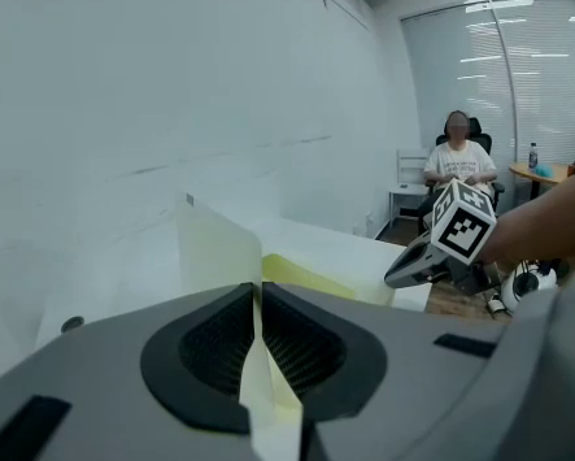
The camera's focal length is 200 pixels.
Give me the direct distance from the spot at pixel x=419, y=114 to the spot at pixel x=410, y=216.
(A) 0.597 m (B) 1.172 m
(B)
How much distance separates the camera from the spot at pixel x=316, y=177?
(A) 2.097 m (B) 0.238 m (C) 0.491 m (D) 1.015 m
(D)
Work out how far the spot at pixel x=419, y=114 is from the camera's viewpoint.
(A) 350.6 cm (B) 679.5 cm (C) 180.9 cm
(C)
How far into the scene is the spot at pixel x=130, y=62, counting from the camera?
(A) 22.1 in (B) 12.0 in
(B)
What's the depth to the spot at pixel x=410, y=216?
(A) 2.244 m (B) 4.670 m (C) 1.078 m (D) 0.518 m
(A)
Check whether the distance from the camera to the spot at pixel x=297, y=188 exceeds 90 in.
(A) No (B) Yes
(A)
